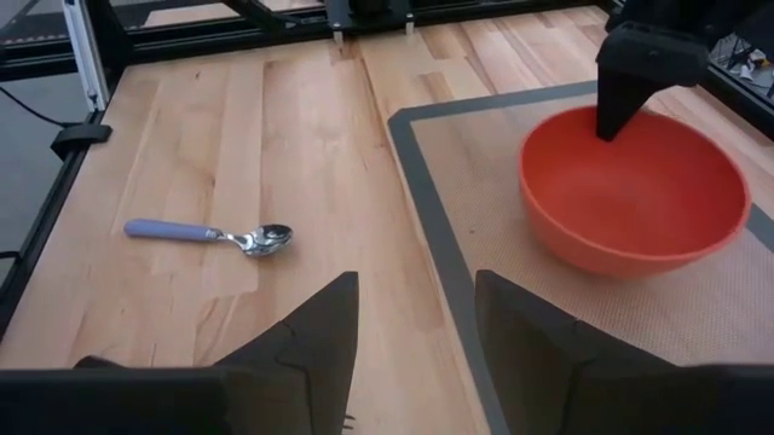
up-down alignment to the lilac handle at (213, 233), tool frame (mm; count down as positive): +77
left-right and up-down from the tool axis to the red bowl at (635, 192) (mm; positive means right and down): [+206, +40]
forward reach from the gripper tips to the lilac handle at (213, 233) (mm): 224
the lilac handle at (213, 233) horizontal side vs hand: left
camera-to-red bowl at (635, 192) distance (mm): 337
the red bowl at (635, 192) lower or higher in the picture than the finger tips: higher
